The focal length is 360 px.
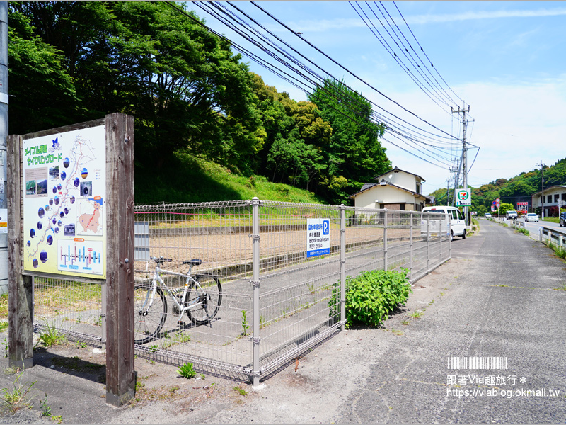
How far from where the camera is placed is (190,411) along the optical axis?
10.6ft

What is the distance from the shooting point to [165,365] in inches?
170

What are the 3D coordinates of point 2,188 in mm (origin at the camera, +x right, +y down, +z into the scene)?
(-5190, -440, 6427)

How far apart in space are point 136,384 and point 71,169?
238 centimetres

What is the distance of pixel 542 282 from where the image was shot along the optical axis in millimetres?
10016

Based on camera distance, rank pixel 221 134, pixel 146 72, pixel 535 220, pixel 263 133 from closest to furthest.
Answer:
1. pixel 146 72
2. pixel 221 134
3. pixel 263 133
4. pixel 535 220

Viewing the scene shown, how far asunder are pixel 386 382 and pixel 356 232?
112 inches

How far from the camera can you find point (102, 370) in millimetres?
4121

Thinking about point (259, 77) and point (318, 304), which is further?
point (259, 77)

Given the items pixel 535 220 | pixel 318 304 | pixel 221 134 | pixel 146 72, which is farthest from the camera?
pixel 535 220

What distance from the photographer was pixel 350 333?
5598 mm

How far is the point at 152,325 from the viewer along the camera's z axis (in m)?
4.98

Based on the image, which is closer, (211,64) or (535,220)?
(211,64)

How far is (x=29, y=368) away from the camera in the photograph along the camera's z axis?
161 inches

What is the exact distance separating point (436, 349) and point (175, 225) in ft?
12.8

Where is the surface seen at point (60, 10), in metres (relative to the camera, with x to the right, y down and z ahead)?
(-12.06, -10.90, 18.92)

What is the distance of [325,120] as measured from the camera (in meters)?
48.9

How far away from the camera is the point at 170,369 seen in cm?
420

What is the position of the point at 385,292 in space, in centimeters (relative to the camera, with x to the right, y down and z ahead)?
(173, 136, 609)

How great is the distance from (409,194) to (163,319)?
136 feet

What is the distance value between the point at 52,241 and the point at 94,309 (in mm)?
2522

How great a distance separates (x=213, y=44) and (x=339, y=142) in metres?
26.4
